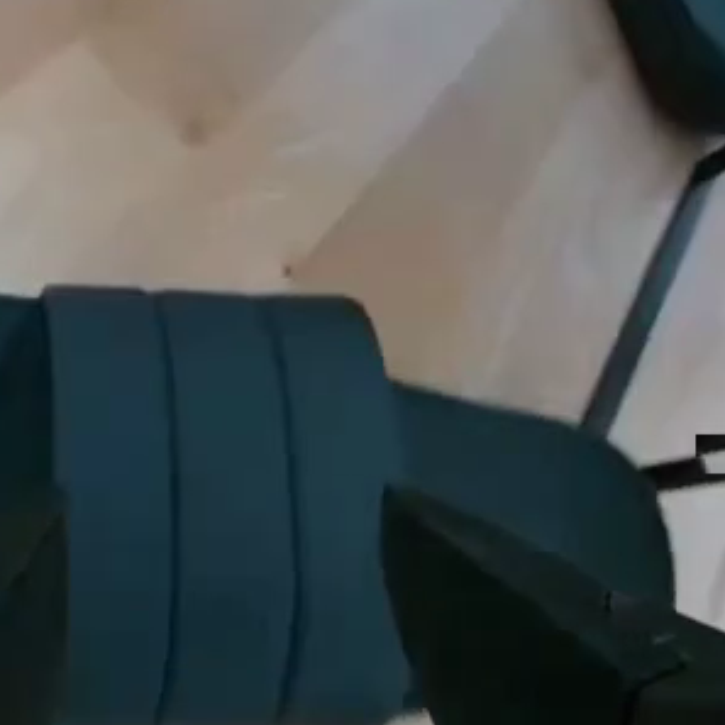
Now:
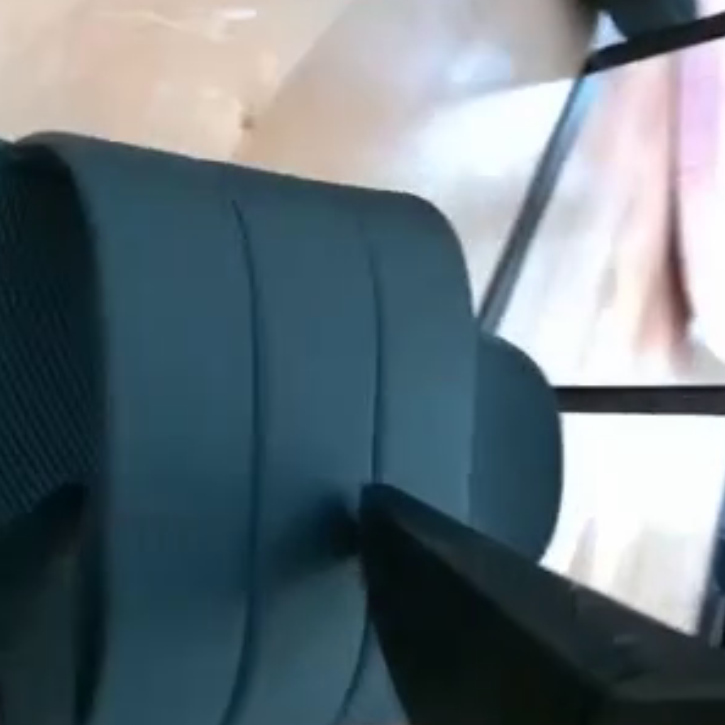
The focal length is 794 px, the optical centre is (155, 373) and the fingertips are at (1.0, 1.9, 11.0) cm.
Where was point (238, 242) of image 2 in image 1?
[158, 342]
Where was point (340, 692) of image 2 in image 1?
[275, 683]
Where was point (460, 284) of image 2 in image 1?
[373, 354]
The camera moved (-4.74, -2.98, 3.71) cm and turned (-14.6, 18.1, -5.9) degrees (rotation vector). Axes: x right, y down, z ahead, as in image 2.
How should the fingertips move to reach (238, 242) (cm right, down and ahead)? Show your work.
In image 1: (158, 342)
Lens distortion: small
With the camera's turn undone = (158, 342) rotated by (14.6, -18.1, 5.9) degrees = (-93, 111)
Parallax in x = -93 − 238 = -331 px
Pixels from centre = -93 − 155 = -248 px
Depth = (focal length × move right − pixels from centre × move ahead) / parallax = (794 × (-4.74) − (-248) × 3.71) / (-331) = (-3763.56 − (-920.08)) / (-331) = -2843.48 / (-331) = 8.6 cm
Right of the camera = (x − centre x) × depth / focal length = (238 − 155) × 8.6 / 794 = 0.9 cm
Down from the camera = (y − centre y) × depth / focal length = (242 − 373) × 8.6 / 794 = -1.4 cm
From the fingertips = (right, down, depth) − fingertips = (0.9, -1.4, 8.6) − (1.0, 1.9, 11.0) = (-0.1, -3.3, -2.4) cm
Between the fingers? no
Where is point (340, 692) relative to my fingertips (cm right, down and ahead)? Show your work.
In image 1: (275, 683)
Lens distortion: small
With the camera's turn undone = (275, 683) rotated by (14.6, -18.1, 5.9) degrees = (1, 464)
Parallax in x = 1 − 340 = -339 px
Pixels from centre = 1 − 155 = -154 px
Depth = (focal length × move right − pixels from centre × move ahead) / parallax = (794 × (-4.74) − (-154) × 3.71) / (-339) = (-3763.56 − (-571.34)) / (-339) = -3192.22 / (-339) = 9.4 cm
Right of the camera = (x − centre x) × depth / focal length = (340 − 155) × 9.4 / 794 = 2.2 cm
Down from the camera = (y − centre y) × depth / focal length = (692 − 373) × 9.4 / 794 = 3.8 cm
From the fingertips = (right, down, depth) − fingertips = (2.2, 3.8, 9.4) − (1.0, 1.9, 11.0) = (1.2, 1.9, -1.6) cm
Between the fingers? maybe
